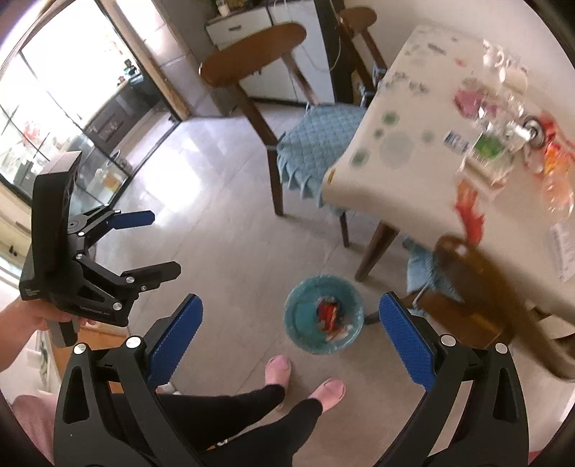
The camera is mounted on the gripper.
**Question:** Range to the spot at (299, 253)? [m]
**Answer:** It's roughly 1.010 m from the lens.

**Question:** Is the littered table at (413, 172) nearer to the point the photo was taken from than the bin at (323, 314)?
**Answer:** yes

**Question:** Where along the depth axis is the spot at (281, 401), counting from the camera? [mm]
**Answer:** Maybe 661 mm.

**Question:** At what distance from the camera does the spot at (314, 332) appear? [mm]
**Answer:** It's 720 mm away.

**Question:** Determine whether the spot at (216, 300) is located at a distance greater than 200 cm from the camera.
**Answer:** no

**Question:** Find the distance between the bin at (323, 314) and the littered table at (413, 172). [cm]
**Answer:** Approximately 61.3 cm.

